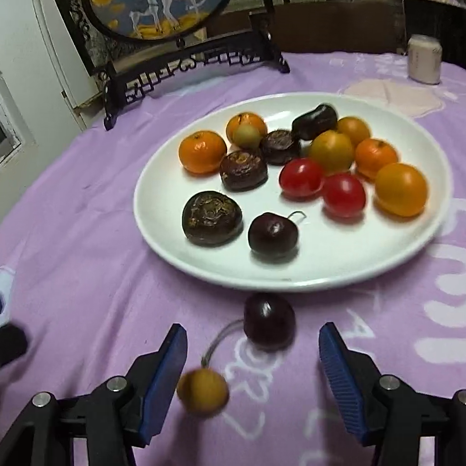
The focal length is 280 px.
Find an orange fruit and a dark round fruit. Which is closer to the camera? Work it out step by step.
Orange fruit: at (202, 151), depth ≈ 22.9 cm
Dark round fruit: at (270, 319), depth ≈ 13.5 cm
Comparison: 13.5 < 22.9
Answer: dark round fruit
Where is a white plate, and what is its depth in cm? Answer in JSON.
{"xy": [335, 255], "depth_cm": 17.0}
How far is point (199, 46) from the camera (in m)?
0.438
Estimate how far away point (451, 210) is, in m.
0.177
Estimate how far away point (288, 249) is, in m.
0.163
